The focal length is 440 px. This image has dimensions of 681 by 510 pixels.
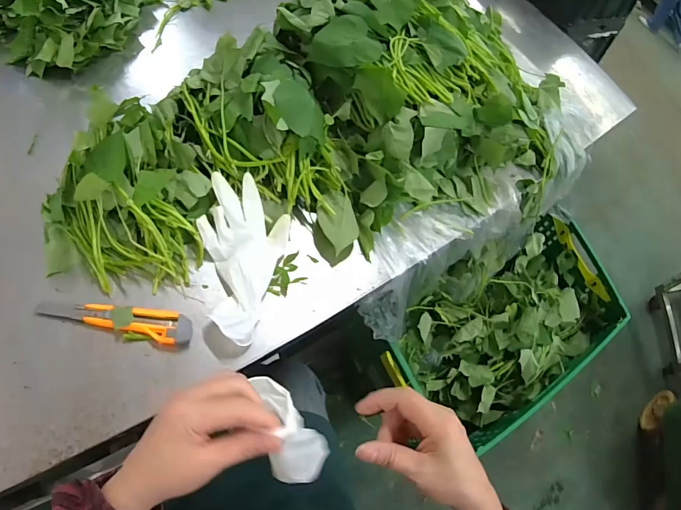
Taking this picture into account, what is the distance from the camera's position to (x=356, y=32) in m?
0.529

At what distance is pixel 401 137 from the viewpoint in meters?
0.544

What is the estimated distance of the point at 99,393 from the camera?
43.5cm

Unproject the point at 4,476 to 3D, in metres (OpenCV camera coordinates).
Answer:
(-0.394, 0.272, 0.358)

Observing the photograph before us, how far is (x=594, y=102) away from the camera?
0.855 meters

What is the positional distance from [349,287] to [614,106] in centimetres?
88.3

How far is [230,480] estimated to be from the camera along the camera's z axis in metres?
0.481

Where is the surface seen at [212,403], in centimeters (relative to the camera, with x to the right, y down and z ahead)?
(-8.3, 9.9, 26.8)

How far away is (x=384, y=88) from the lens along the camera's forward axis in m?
0.534

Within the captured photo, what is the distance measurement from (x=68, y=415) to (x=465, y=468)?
0.431 meters

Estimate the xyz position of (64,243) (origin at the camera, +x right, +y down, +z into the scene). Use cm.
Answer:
(-36.1, -1.8, 49.2)

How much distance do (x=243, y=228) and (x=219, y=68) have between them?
0.235 meters

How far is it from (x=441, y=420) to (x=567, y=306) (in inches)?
30.25

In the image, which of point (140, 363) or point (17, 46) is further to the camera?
point (17, 46)

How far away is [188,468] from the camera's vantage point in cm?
25.9

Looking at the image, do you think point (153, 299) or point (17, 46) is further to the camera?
point (17, 46)

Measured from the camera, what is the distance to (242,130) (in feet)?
1.760

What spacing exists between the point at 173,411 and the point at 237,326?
21.6cm

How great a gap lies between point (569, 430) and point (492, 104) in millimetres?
1383

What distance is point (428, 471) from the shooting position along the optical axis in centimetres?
30.2
